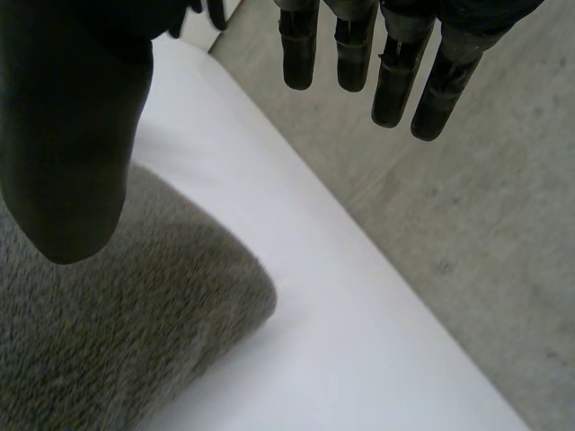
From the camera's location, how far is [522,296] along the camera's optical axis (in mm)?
573

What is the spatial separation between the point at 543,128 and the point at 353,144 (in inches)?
12.59

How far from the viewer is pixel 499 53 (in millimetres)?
589

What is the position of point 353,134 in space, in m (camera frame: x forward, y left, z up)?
(0.729, -0.142, 0.161)

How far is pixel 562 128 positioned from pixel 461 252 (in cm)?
24.7

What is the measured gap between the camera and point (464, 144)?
24.36 inches

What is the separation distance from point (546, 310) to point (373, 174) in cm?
36.5

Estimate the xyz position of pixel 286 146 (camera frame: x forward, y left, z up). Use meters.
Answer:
(0.763, -0.004, 0.141)

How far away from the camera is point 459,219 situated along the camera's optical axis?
2.042 ft

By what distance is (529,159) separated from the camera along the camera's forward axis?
22.32 inches

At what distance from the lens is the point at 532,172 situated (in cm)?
56.5

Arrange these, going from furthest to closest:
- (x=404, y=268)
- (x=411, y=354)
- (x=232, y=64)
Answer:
(x=232, y=64) → (x=404, y=268) → (x=411, y=354)

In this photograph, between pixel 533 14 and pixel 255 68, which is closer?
pixel 533 14

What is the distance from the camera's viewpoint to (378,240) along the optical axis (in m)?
0.70

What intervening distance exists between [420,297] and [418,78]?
0.41 meters

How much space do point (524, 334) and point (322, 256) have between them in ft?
1.18

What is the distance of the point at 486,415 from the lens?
52.7cm

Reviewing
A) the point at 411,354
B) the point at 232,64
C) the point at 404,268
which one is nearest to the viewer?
the point at 411,354

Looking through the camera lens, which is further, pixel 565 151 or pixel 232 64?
pixel 232 64

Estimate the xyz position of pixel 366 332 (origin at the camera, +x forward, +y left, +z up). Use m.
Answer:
(0.494, -0.114, -0.168)

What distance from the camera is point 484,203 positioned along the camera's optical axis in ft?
1.97

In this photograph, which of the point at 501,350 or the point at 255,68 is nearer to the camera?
the point at 501,350

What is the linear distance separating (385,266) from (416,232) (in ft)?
0.29
